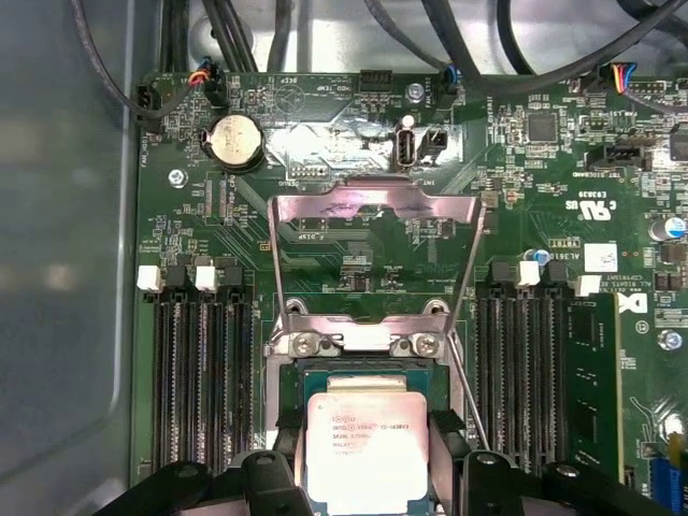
[request] Estimate the camera's range to pixel 47,410.
[reply] ~12.3 centimeters
[request] depth from camera for the black-framed square socket near 355,372
[reply] ~15.4 centimeters
[request] How far does the green motherboard near 323,106 lie from the point of view of this shot?
[reply] ~17.4 centimeters
